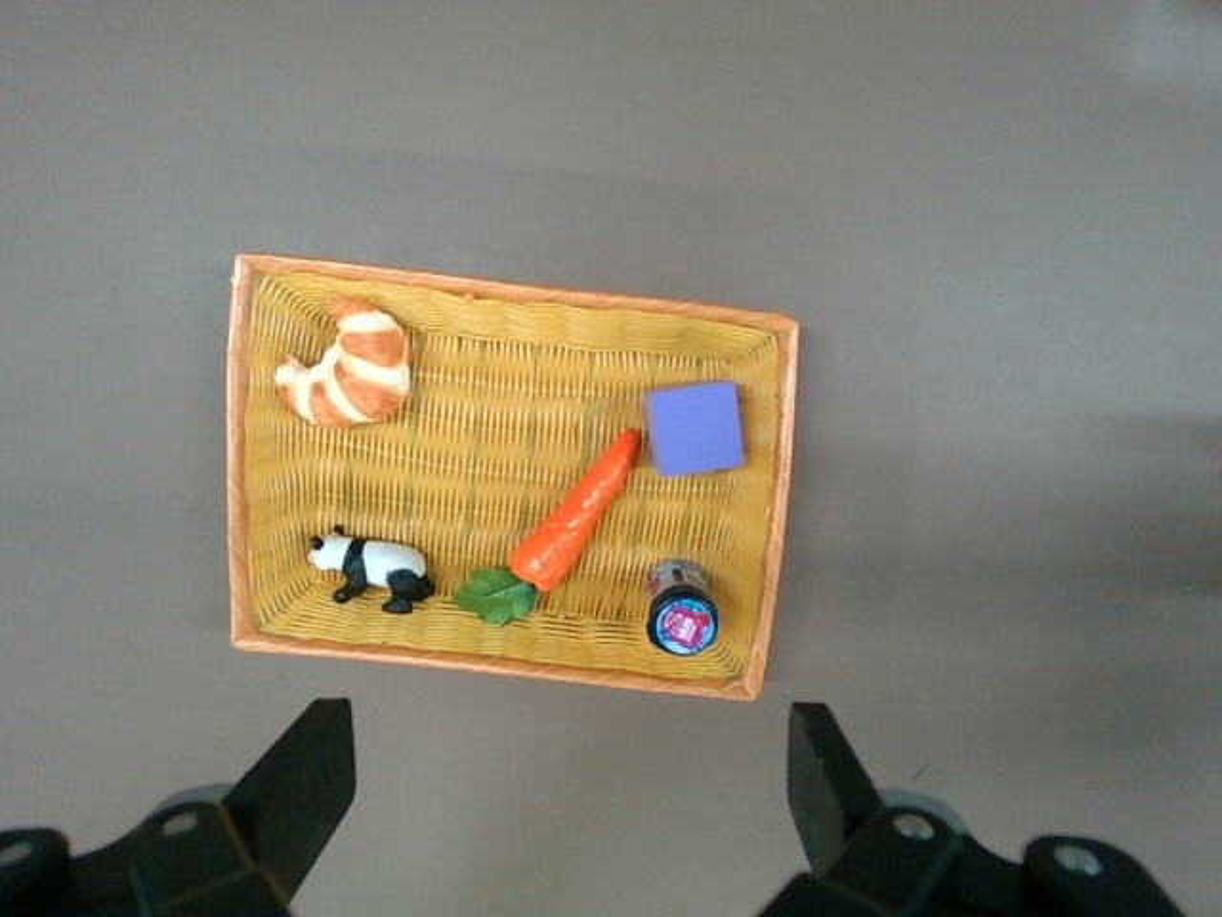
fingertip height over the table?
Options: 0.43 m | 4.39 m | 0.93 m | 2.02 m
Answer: 0.43 m
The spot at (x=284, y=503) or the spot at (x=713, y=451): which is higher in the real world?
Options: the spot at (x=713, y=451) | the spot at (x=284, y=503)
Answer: the spot at (x=713, y=451)
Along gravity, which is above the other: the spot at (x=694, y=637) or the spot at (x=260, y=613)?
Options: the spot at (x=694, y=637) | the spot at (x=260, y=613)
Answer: the spot at (x=694, y=637)
